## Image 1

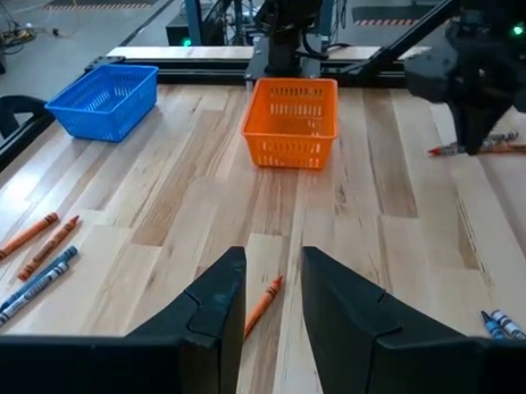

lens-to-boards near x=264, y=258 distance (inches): 14.5
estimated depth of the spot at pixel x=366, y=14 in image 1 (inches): 134.9
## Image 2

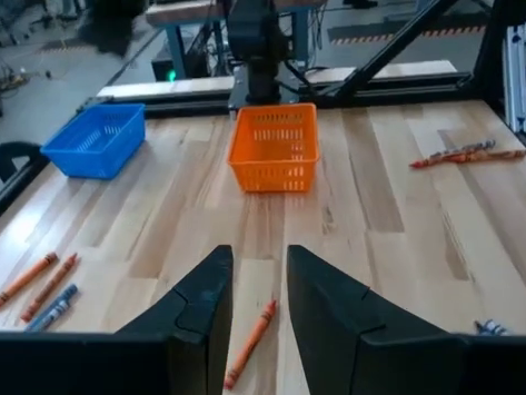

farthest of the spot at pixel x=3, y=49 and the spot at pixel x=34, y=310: spot at pixel x=3, y=49
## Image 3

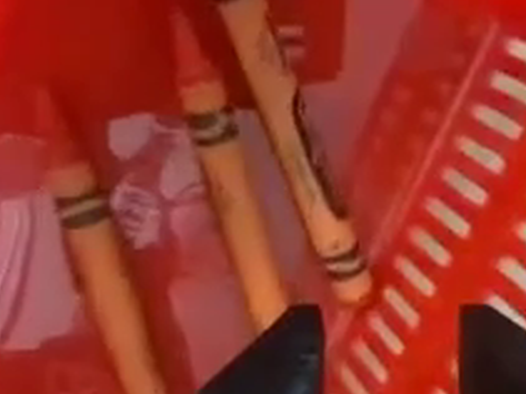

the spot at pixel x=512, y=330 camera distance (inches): 3.7
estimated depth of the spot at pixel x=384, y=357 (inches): 6.5
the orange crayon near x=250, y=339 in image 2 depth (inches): 12.4
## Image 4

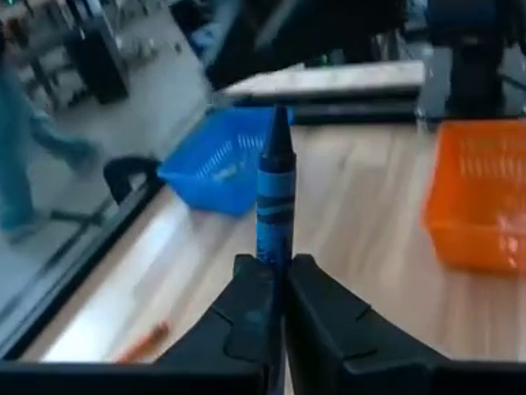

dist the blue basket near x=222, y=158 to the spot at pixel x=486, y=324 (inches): 14.7
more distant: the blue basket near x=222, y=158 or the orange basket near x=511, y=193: blue basket
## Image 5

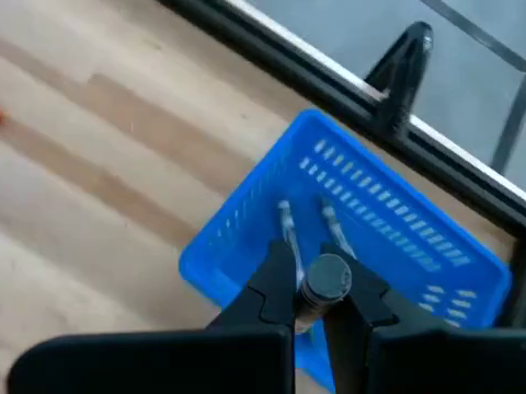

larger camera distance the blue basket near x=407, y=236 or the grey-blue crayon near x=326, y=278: blue basket
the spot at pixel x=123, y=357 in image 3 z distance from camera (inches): 6.5
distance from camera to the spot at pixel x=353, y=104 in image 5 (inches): 10.0
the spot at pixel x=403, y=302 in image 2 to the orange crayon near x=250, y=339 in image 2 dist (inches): 5.7
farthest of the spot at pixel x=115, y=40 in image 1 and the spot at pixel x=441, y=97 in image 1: spot at pixel x=115, y=40 in image 1
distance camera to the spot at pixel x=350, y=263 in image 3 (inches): 6.6
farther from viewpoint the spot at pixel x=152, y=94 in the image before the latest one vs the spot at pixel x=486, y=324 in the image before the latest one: spot at pixel x=152, y=94 in the image before the latest one
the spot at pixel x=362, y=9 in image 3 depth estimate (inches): 6.0
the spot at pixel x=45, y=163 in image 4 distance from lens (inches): 114.7
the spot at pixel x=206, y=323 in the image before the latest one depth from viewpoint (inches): 2.7
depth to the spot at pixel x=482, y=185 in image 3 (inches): 6.0
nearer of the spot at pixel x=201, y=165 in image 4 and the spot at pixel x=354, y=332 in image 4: spot at pixel x=354, y=332 in image 4
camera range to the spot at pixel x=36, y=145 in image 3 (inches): 5.9
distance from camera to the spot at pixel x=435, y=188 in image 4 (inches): 15.2
